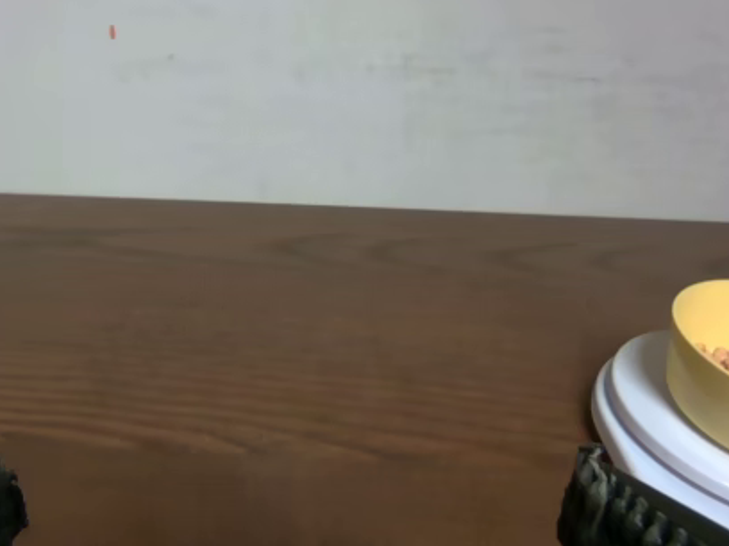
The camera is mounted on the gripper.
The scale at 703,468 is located 11in from the end effector's fingertips.
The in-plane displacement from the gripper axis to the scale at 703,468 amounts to 8in right and 5in down.
